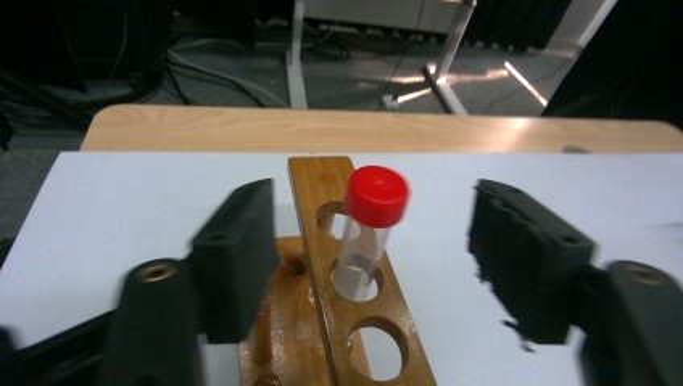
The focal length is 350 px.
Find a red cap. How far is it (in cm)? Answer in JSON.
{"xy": [376, 200], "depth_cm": 10.9}
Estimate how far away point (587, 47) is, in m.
1.259
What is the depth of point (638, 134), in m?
0.509
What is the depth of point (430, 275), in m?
0.253
